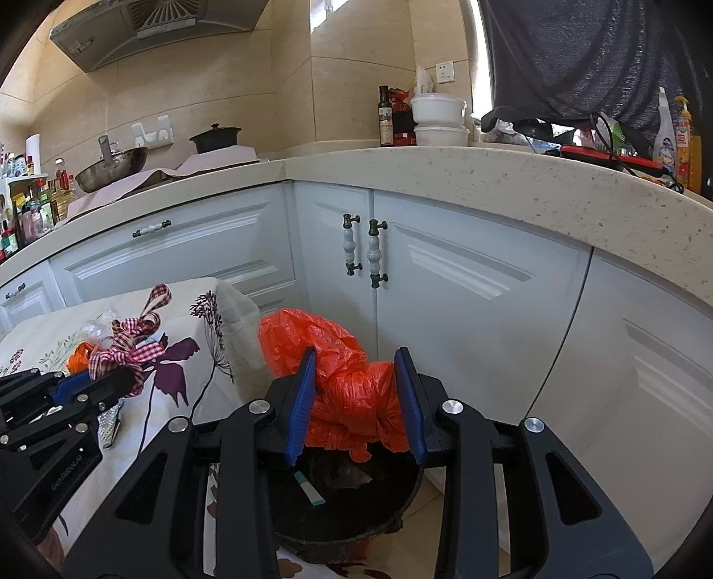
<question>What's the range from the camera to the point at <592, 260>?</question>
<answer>17.2 cm</answer>
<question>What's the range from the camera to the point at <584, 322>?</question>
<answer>18.9 cm</answer>
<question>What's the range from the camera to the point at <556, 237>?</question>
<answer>19.7 cm</answer>
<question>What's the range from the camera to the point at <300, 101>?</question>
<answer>79.2 cm</answer>
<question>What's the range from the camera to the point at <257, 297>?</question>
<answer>82.0 cm</answer>
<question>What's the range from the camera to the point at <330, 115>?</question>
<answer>76.4 cm</answer>
